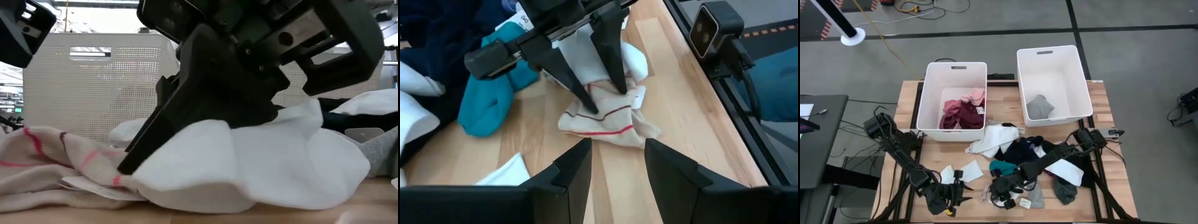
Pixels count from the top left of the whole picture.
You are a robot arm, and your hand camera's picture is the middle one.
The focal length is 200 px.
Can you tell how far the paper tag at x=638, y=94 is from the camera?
Roughly 20.8 centimetres.

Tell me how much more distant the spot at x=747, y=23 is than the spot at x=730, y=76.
Roughly 127.9 centimetres.

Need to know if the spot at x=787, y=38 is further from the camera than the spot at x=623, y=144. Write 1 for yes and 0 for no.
1

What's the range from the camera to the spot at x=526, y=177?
Roughly 18.2 centimetres.

